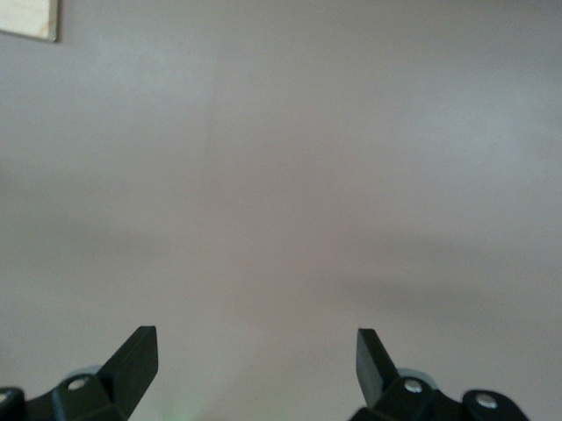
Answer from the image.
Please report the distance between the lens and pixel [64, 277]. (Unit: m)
~0.566 m.
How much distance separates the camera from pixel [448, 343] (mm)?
~575 mm.
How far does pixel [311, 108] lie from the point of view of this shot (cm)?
~50.2 cm.
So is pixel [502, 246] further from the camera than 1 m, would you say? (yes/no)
No.
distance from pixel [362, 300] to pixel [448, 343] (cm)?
~17.0 cm.
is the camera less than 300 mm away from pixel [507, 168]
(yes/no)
No.
